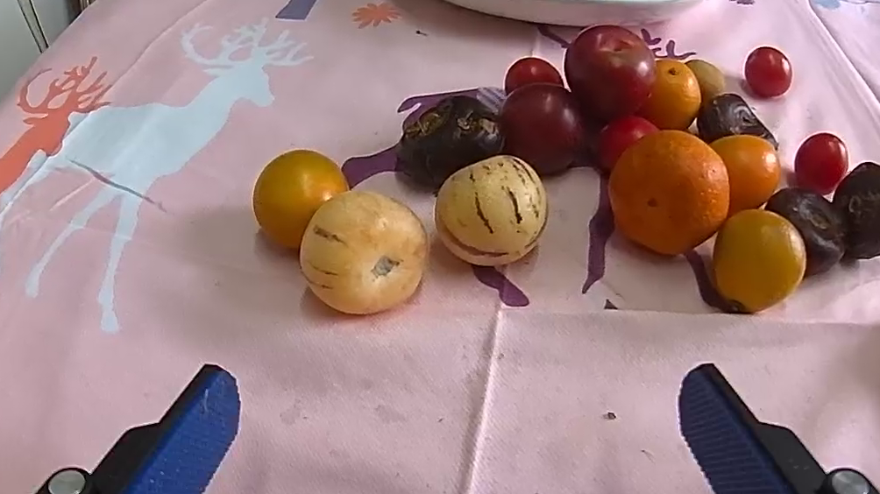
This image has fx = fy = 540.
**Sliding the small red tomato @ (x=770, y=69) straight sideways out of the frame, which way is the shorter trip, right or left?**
Right.

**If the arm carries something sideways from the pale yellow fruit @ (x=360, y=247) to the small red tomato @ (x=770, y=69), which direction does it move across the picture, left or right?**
Right.

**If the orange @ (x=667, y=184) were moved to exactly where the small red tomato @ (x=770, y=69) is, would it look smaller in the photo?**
Yes.

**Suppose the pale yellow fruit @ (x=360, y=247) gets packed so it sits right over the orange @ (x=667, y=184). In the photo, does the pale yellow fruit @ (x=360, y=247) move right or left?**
Right.

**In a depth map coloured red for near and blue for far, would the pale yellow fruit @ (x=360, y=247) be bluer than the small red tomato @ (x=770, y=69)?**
No.

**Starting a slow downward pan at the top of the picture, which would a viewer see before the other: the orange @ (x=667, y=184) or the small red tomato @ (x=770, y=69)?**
The small red tomato.

